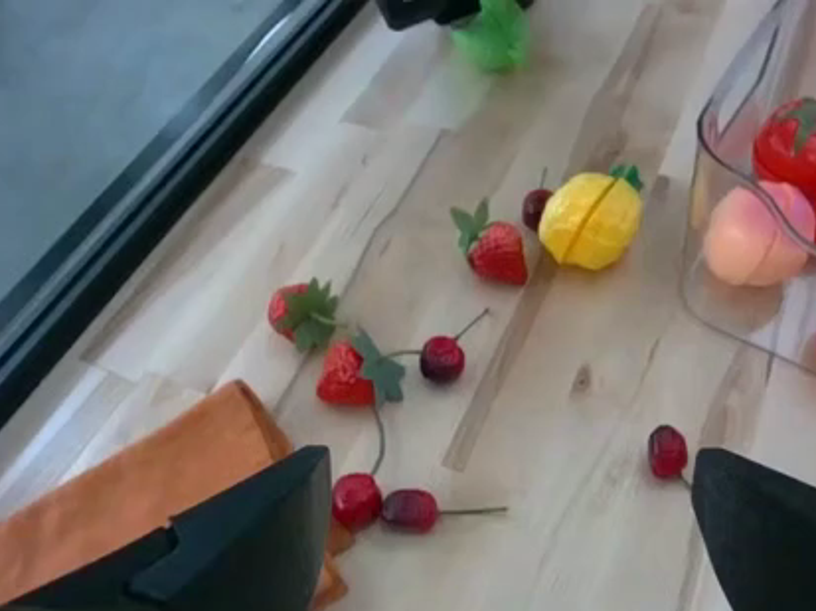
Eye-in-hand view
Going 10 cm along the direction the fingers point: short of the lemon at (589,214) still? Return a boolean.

True

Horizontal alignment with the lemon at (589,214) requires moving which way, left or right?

That's right.

